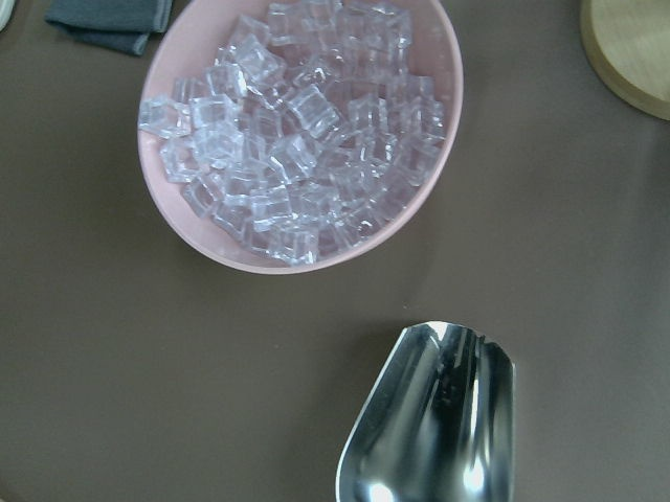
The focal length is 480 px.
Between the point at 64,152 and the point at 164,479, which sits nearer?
the point at 164,479

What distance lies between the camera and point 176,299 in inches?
15.44

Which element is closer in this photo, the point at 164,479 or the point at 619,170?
the point at 619,170

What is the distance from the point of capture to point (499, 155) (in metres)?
0.34

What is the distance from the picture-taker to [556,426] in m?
0.30

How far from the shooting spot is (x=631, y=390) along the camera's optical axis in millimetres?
293

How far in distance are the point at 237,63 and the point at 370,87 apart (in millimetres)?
98

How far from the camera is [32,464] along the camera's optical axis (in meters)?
0.41

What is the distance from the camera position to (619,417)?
29.2 centimetres

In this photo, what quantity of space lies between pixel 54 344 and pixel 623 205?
456 mm

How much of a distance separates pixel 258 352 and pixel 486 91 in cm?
25.4

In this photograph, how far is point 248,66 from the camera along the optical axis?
347 millimetres

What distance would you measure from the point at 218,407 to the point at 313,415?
0.252 feet

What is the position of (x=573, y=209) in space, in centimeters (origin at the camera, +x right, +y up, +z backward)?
(15.5, 2.6, -31.7)

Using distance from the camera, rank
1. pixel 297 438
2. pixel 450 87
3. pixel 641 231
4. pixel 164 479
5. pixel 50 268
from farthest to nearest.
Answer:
pixel 50 268
pixel 164 479
pixel 297 438
pixel 641 231
pixel 450 87

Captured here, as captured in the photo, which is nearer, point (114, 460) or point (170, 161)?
point (170, 161)

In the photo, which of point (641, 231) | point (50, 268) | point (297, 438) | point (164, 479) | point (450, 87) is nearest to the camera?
point (450, 87)

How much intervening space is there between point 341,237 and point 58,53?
364 mm

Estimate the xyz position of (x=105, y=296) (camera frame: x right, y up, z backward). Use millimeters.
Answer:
(-197, -40, -412)

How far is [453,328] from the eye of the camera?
0.983 feet

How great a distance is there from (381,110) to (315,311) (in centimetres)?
15.0

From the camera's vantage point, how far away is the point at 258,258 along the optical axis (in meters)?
0.32

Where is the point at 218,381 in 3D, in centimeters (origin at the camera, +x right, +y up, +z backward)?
(-9.1, -10.1, -37.1)
